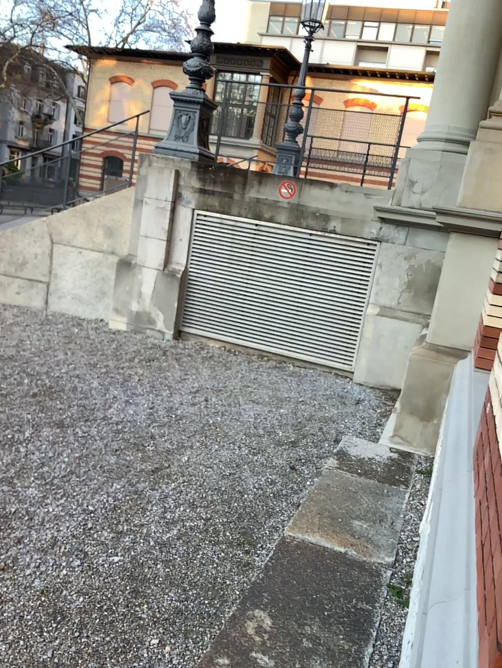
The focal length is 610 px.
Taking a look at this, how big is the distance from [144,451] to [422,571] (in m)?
2.66

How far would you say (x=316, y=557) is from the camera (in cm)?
314

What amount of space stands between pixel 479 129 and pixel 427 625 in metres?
4.06

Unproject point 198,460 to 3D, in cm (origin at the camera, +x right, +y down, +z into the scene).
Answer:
(-36, 86, 419)

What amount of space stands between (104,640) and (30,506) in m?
1.09

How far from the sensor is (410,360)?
16.2 feet

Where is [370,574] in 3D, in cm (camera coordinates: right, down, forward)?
(59, 119, 306)

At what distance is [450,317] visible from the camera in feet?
15.9

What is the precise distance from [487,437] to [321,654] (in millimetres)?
1078

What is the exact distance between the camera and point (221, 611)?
2642 mm

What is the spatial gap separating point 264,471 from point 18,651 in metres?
2.16

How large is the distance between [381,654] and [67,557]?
1.44 metres

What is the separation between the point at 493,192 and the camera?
14.9 feet

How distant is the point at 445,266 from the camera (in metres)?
4.88

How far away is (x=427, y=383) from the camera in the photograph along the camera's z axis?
488cm

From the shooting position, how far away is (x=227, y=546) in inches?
125

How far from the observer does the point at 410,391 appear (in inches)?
195

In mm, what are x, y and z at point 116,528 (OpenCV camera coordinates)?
(-691, 998, 3144)
